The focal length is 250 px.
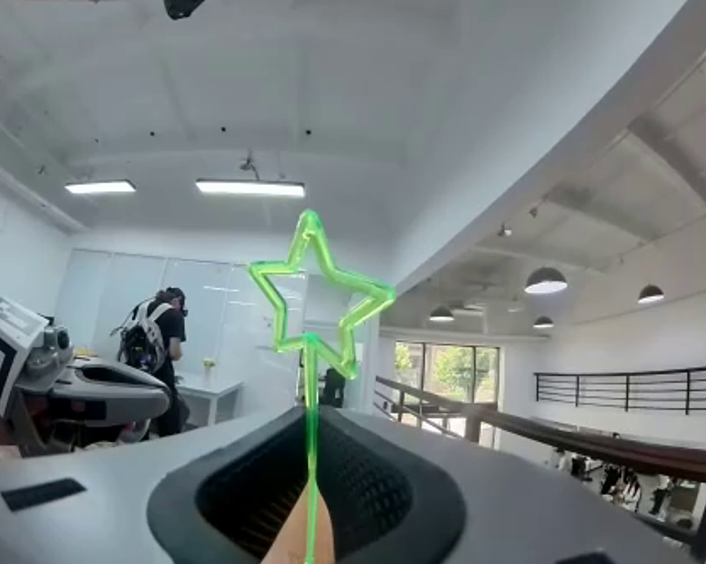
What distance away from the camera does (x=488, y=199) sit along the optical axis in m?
1.419

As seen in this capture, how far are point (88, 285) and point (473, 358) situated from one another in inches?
358.52

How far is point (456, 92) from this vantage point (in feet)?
5.892

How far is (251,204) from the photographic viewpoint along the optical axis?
3.646m

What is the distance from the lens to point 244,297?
3266 millimetres

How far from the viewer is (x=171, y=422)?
1.453m

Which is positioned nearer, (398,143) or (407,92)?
(407,92)

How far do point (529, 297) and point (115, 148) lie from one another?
8.780 m

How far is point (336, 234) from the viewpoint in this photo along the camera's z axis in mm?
3699

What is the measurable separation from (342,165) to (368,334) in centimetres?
221.8

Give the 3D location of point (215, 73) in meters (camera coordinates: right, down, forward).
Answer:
(-1.338, -2.187, 1.973)

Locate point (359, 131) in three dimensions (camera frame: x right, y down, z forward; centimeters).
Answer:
(11.6, -177.0, 277.7)

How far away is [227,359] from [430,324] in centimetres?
470.8

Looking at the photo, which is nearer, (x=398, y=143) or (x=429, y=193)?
(x=429, y=193)

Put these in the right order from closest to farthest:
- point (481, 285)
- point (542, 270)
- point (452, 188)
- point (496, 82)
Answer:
point (496, 82) → point (452, 188) → point (542, 270) → point (481, 285)

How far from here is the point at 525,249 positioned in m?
4.564

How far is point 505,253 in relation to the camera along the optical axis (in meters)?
4.611

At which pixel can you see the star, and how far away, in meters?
[319, 298], 4.995 meters
